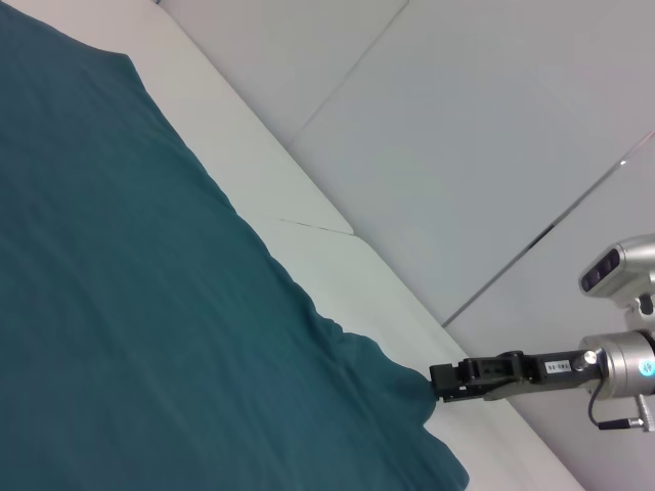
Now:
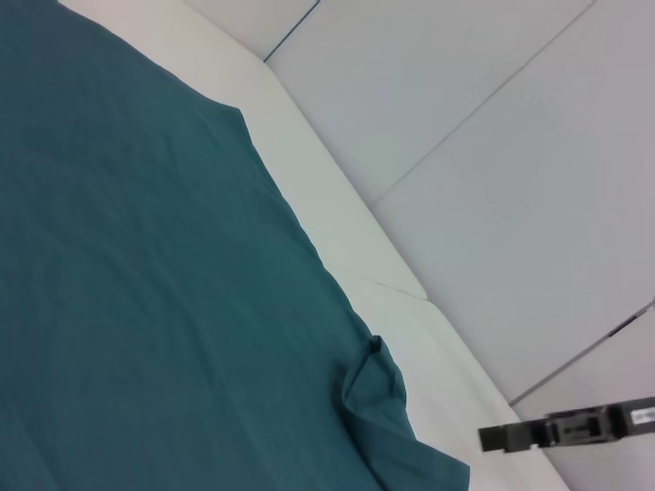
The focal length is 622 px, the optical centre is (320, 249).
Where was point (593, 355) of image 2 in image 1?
[515, 268]
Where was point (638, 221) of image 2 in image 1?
[547, 131]
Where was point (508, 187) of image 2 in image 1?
[420, 111]
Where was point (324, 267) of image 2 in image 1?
[237, 213]
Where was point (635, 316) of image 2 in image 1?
[552, 225]
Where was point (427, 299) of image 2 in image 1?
[353, 233]
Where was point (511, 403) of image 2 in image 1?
[444, 324]
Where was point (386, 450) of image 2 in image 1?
[315, 390]
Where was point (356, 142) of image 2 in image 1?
[264, 80]
